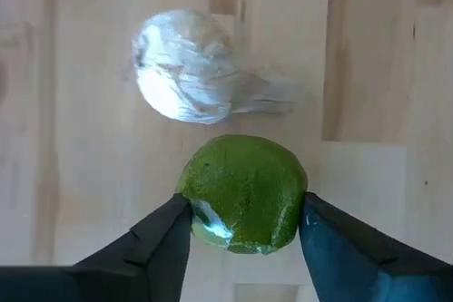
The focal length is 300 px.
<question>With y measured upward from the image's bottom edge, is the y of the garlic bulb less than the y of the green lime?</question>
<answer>no</answer>
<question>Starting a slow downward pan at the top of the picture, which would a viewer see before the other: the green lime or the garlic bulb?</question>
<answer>the garlic bulb</answer>
